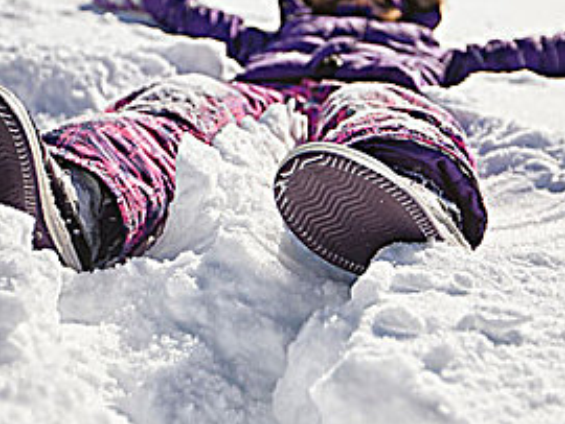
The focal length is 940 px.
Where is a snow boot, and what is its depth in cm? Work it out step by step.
Location: (356, 205)
Endpoints: (275, 184), (461, 232)
Size in the image = √((461 - 275)² + (232 - 184)²) = 192 px
Real size ≈ 19.8 cm
Depth = focal length · real size / size in the image = 940 · 19.8 / 192 = 96.9 cm
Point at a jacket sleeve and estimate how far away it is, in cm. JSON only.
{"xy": [520, 57], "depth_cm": 162.6}
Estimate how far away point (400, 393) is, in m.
0.802
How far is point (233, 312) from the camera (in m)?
0.955
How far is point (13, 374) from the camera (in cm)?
78.5
